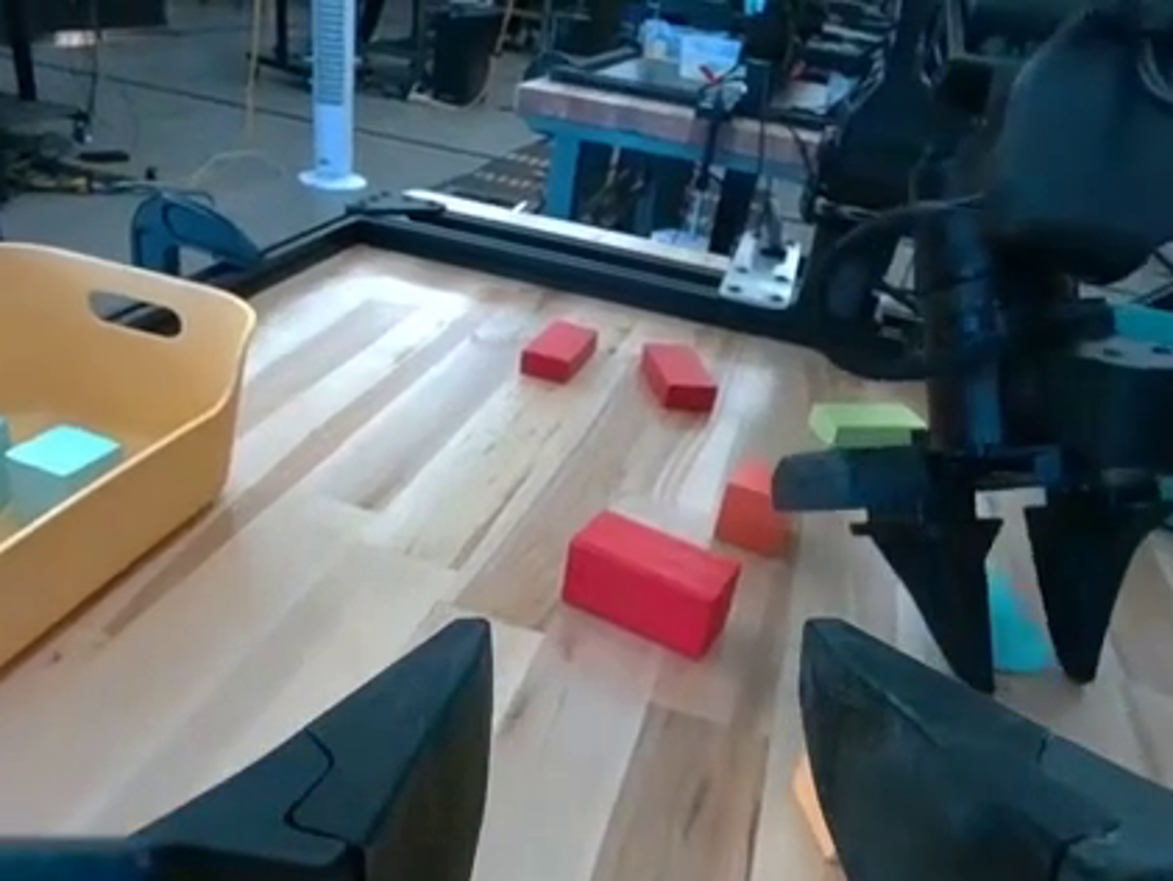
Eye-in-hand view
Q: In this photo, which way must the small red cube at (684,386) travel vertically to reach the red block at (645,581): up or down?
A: down
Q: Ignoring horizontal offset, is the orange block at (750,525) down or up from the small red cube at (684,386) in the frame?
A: down
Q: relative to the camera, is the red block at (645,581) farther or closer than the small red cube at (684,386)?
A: closer
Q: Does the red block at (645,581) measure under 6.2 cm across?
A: Yes.
